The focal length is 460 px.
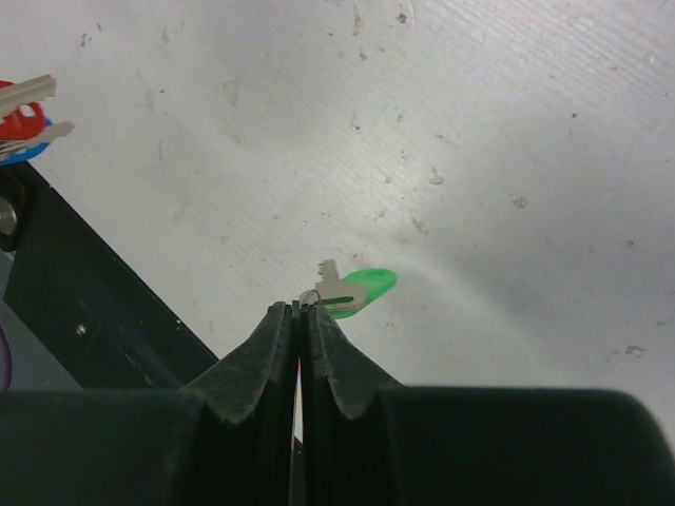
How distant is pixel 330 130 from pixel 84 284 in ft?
0.74

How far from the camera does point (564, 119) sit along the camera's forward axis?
0.614 feet

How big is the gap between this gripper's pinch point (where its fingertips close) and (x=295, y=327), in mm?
33

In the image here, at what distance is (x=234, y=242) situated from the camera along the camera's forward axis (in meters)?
0.27

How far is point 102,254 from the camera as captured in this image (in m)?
0.31

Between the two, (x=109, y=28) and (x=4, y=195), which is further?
(x=4, y=195)

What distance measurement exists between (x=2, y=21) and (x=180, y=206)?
0.611ft

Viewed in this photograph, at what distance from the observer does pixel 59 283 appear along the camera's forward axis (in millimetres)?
339

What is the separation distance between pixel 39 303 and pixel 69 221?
0.09m

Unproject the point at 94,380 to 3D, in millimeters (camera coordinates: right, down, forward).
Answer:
(-194, 101, 351)

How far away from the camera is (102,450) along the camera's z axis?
0.099ft

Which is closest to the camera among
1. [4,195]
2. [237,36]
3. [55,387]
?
[237,36]

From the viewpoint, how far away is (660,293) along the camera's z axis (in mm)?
191

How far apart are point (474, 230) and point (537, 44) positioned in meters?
0.08

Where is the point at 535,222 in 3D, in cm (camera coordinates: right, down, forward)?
(8.5, -1.3, 20.2)

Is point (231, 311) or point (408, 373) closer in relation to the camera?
point (408, 373)

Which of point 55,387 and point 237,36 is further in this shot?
point 55,387

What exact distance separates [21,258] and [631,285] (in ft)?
1.34

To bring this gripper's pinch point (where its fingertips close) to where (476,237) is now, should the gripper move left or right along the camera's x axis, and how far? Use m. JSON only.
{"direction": "right", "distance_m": 0.076}

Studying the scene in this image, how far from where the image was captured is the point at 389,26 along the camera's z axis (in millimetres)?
203

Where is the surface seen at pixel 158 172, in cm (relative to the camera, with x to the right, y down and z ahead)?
(-11.0, -5.0, 27.5)

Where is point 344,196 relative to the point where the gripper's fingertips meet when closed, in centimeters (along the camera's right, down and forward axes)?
(1.6, -4.6, 8.3)

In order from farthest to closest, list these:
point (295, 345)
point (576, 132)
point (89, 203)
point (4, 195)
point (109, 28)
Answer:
point (4, 195) → point (89, 203) → point (109, 28) → point (576, 132) → point (295, 345)

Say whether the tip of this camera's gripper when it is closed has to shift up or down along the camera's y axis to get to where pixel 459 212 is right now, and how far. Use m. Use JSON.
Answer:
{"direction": "up", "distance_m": 0.037}

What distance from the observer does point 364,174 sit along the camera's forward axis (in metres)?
0.23

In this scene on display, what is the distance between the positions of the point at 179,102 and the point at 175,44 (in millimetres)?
31

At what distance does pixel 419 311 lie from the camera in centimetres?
23.4
